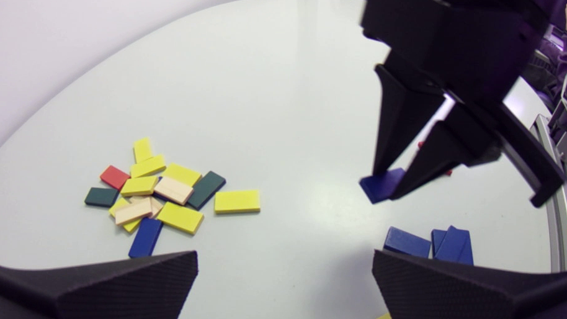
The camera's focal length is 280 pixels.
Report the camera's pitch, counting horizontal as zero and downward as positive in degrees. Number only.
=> 46
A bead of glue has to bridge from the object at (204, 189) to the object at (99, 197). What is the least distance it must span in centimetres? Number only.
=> 8.7
